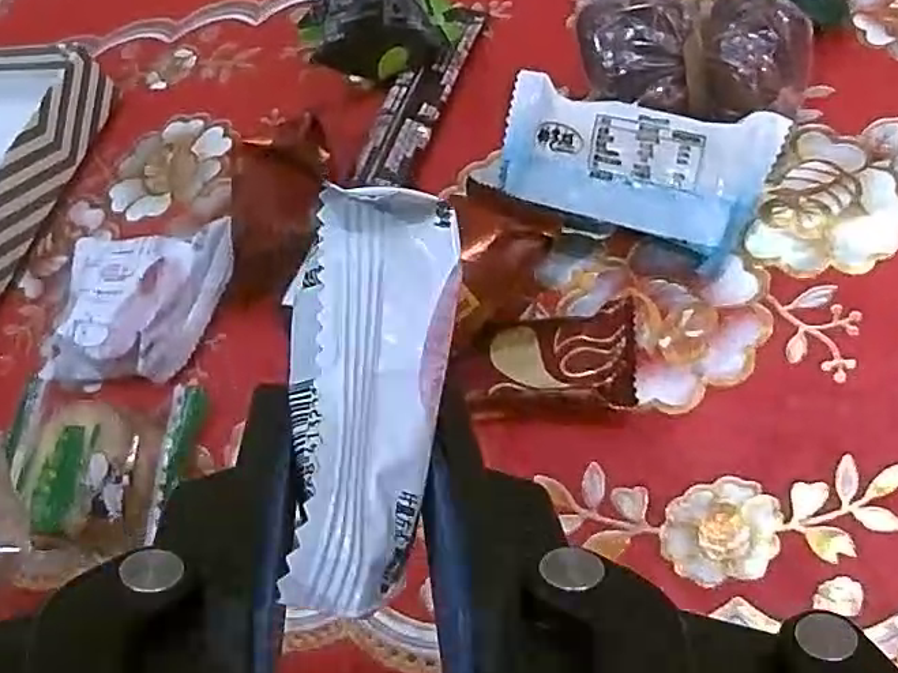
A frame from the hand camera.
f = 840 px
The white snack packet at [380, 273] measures 18 millimeters across.
